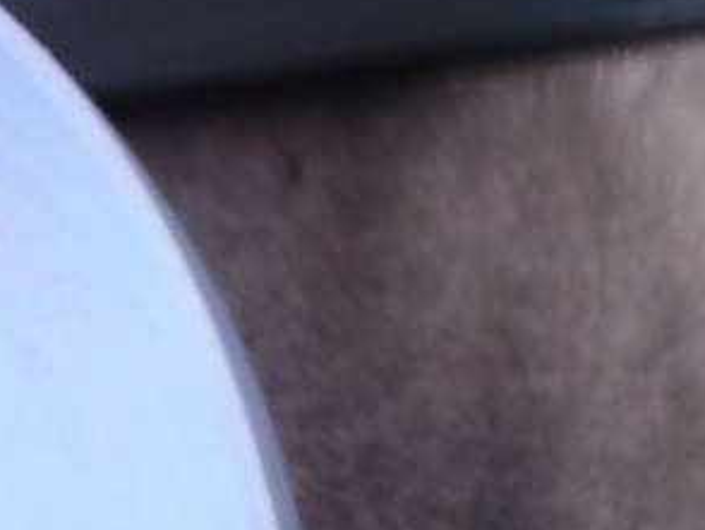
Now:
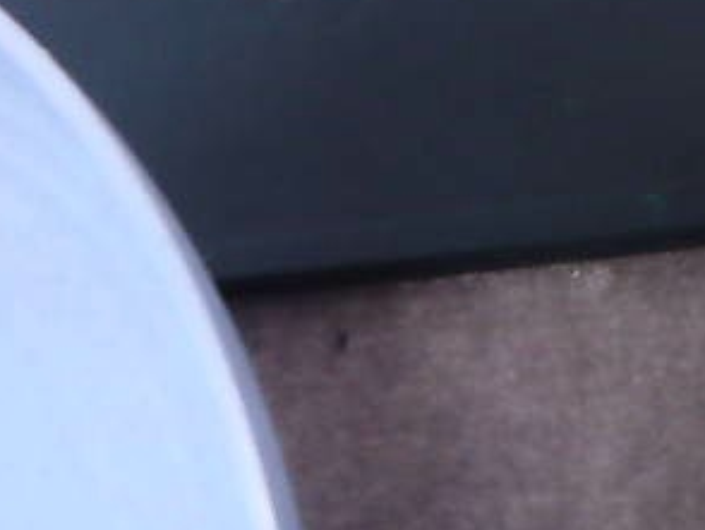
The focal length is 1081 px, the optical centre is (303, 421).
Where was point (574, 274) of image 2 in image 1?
[597, 75]
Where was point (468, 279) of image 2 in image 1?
[457, 84]
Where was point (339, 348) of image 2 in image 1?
[291, 180]
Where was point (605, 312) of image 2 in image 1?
[637, 127]
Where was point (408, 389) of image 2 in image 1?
[379, 233]
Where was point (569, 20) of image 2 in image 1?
out of view
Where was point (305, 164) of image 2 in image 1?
out of view
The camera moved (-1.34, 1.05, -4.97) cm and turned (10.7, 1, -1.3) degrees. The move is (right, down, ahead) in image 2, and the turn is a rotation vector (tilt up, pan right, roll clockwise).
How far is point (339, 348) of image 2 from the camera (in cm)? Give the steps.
In image 1: (291, 180)
Lens distortion: small
With the camera's turn undone = (291, 180) rotated by (-10.7, -1, 1.3) degrees = (276, 385)
Parallax in x = 276 - 339 = -63 px
Pixels from centre = 276 - 303 = -27 px
Depth = (focal length · move right - pixels from centre · move ahead) / parallax = (1081 · (-1.34) - (-27) · (-4.97)) / (-63) = (-1448.54 - 134.19) / (-63) = -1582.73 / (-63) = 25.1 cm
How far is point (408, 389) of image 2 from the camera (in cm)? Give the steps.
In image 1: (379, 233)
Lens distortion: small
With the camera's turn undone = (379, 233) rotated by (-10.7, -1, 1.3) degrees = (361, 438)
Parallax in y = 438 - 389 = 49 px
Pixels from centre = 438 - 421 = 17 px
Depth = (focal length · move down - pixels from centre · move ahead) / parallax = (1081 · 1.05 - 17 · (-4.97)) / 49 = (1135.05 - (-84.49)) / 49 = 1219.54 / 49 = 24.9 cm
